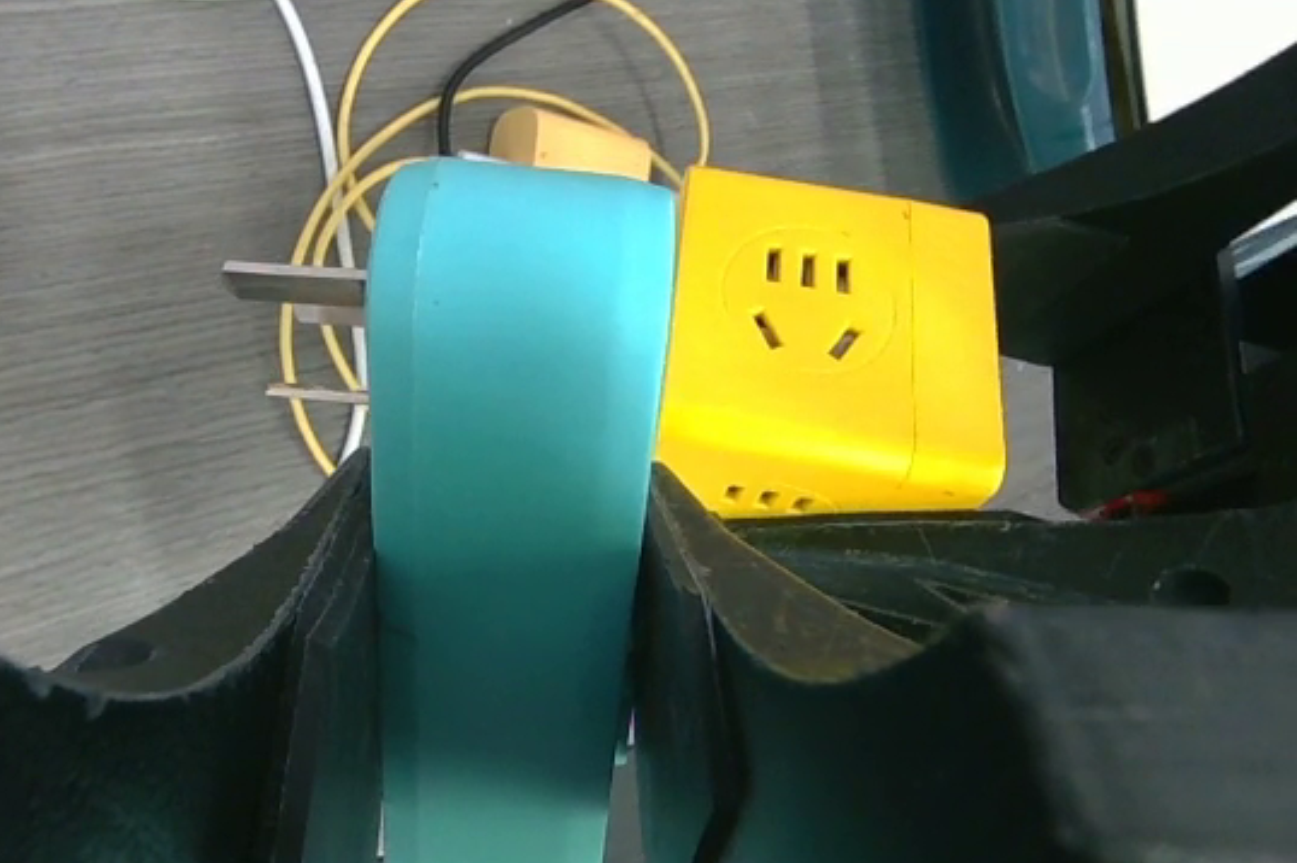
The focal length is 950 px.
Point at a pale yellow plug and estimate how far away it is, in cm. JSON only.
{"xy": [538, 138], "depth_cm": 26.8}
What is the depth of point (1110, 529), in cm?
15.0
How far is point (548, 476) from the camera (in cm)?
10.9
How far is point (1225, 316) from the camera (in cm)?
18.0
